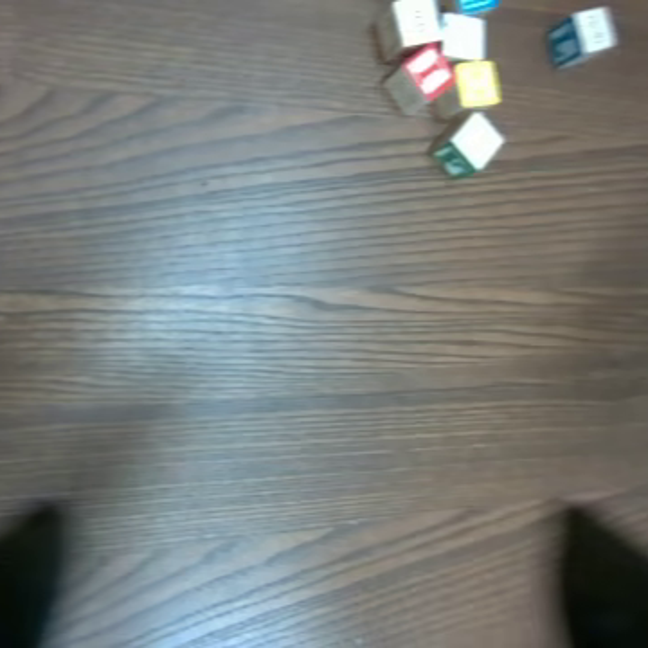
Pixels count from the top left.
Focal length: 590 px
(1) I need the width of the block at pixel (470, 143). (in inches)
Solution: 1.7
